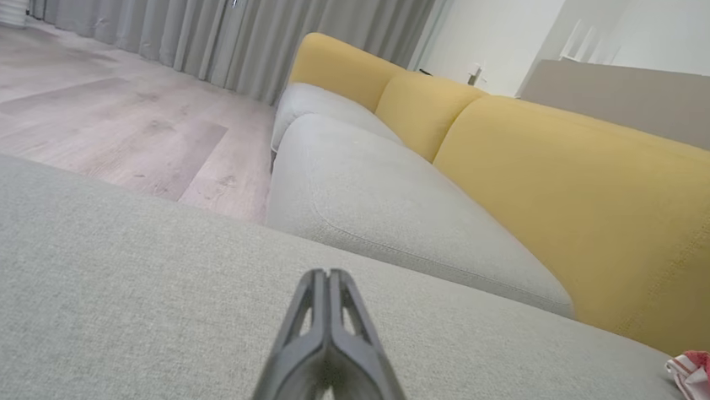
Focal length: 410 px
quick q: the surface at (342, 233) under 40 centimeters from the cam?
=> No
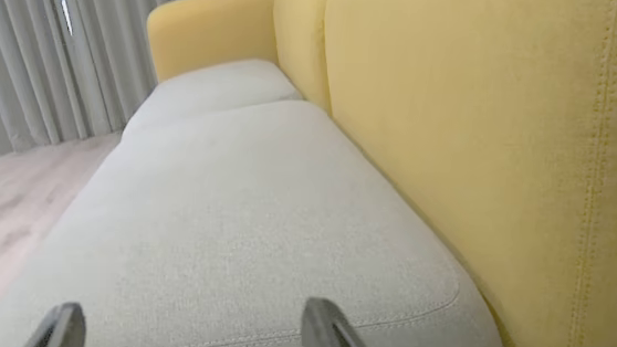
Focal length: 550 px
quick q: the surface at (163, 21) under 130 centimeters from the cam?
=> No
